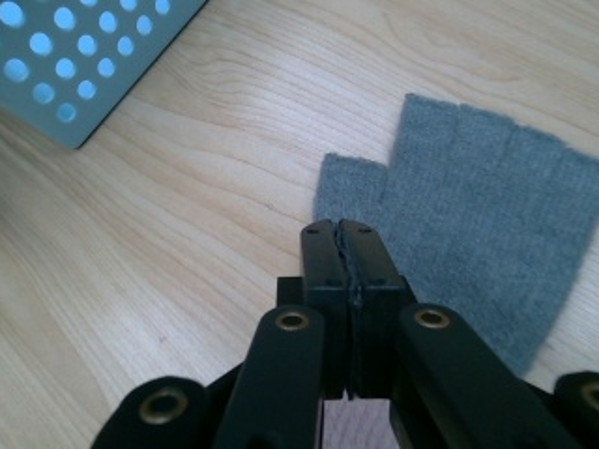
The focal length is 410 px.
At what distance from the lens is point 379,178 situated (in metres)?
0.177

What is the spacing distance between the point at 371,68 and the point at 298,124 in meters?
0.048

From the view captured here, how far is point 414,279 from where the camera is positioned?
0.524 feet

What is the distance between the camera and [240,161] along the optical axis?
0.200m

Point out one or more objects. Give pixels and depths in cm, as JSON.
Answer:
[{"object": "grey fingerless glove", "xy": [476, 225], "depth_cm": 16.4}]

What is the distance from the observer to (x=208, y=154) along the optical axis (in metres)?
0.205

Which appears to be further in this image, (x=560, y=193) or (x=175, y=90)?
(x=175, y=90)

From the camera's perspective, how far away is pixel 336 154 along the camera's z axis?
0.190m

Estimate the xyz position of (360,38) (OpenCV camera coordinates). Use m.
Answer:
(0.032, -0.099, 0.214)

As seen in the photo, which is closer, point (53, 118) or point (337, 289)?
point (337, 289)

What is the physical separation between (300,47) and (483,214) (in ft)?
0.424

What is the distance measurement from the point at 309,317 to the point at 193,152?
0.156 meters

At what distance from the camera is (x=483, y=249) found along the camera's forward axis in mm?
161

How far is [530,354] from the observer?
5.92 inches

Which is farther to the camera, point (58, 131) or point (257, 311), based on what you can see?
point (58, 131)

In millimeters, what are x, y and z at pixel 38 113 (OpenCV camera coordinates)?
(-120, -51, 186)

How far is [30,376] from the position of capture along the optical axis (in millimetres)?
181

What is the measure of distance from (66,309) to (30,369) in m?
0.029
